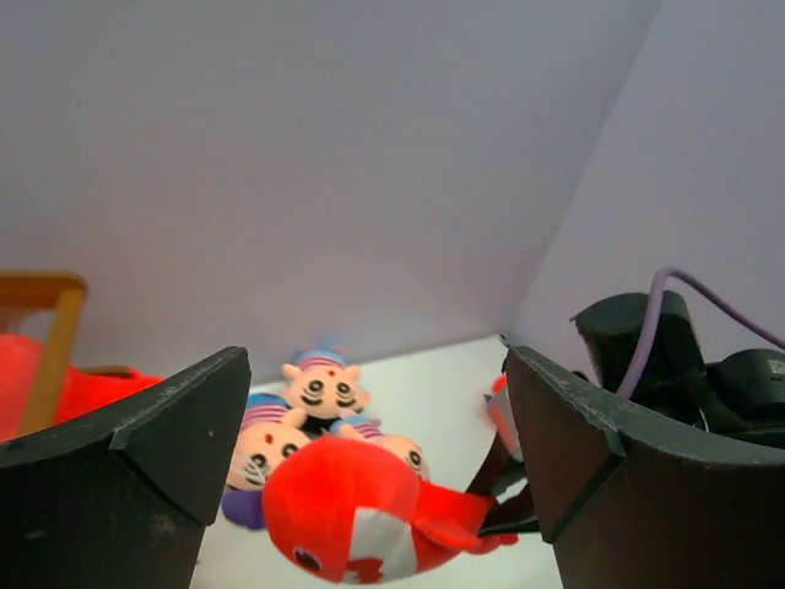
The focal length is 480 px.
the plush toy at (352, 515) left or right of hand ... left
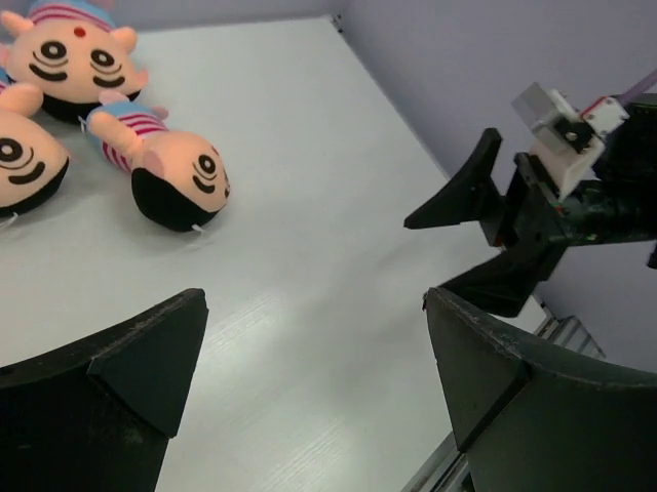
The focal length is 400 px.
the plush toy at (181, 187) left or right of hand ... left
